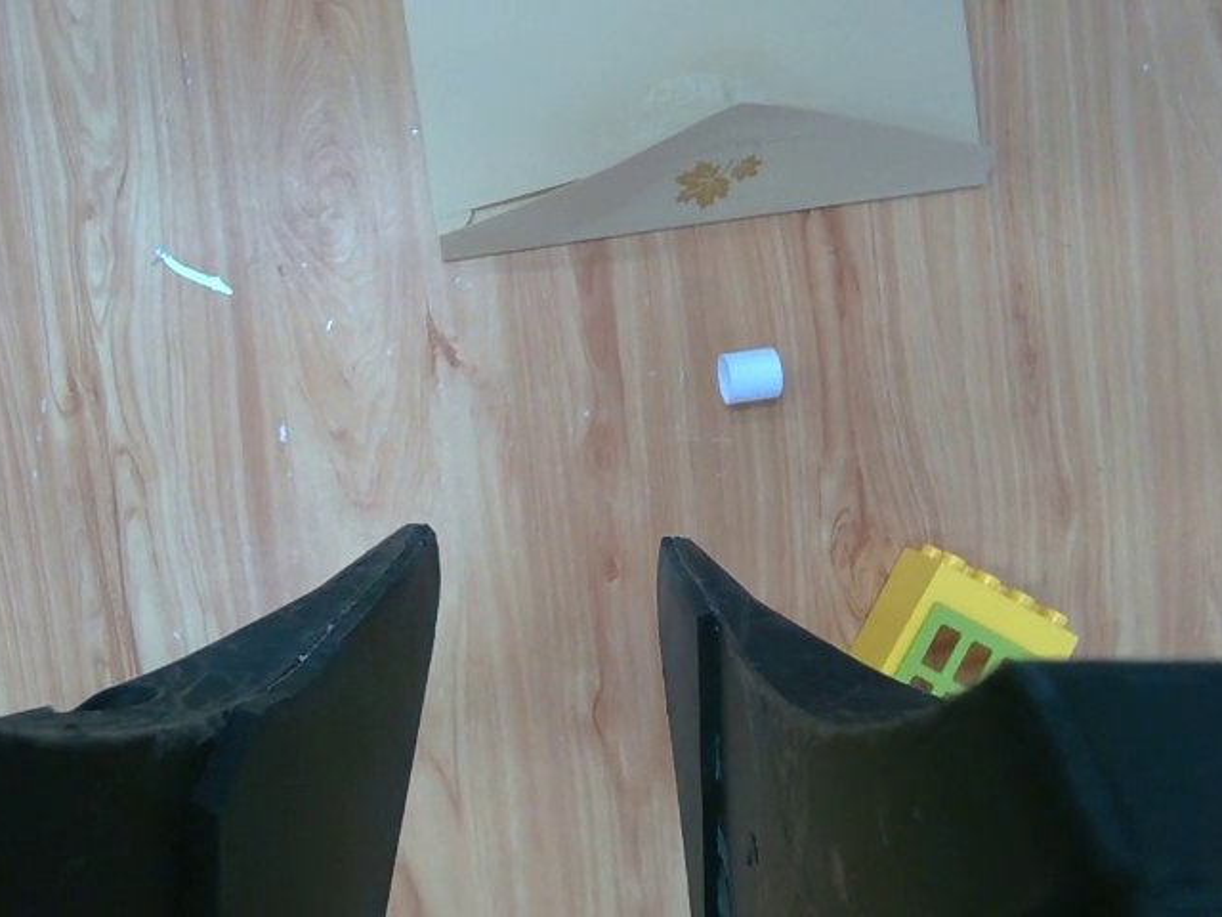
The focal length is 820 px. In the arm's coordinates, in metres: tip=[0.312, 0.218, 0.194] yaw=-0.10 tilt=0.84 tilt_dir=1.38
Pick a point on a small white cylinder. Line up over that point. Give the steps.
Small white cylinder: pixel (751, 367)
Where the gripper would land: (522, 481)
Offset right in the picture ≈ 0.087 m
Offset up in the picture ≈ 0.044 m
Picture right, in the arm's axes = (cos(yaw), sin(yaw)) = (cos(-0.10), sin(-0.10)) = (0.995, -0.100)
Picture up, in the arm's axes = (-sin(yaw), cos(yaw)) = (0.100, 0.995)
Move = offset right × picture right + offset up × picture up = 0.087 × (0.995, -0.100) + 0.044 × (0.100, 0.995) = (0.091, 0.035) m
New position = tip + move = (0.312, 0.218) + (0.091, 0.035) = (0.403, 0.253) m
Distance to move = √(0.091² + 0.035²) = 0.097 m
Already lined up (within 0.02 m)? 0.097 ≥ 0.02, so no
